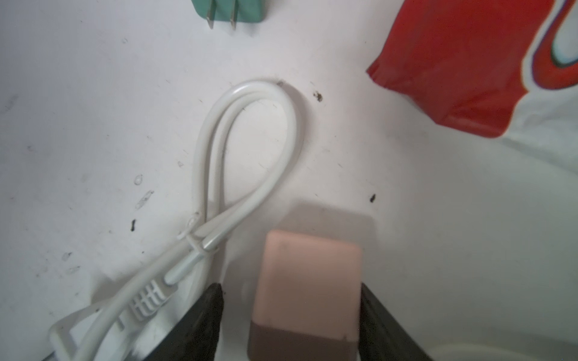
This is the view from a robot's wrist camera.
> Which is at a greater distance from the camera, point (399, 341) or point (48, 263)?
point (48, 263)
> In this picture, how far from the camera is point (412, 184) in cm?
approx. 11.0 centimeters
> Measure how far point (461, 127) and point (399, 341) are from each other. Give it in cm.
approx. 10.2 centimeters
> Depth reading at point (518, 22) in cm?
approx. 7.5 centimeters
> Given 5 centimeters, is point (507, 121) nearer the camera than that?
nope
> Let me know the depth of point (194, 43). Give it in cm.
approx. 12.2 centimeters
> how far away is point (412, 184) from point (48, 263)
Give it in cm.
approx. 19.1 centimeters
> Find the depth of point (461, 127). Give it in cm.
approx. 10.6 centimeters
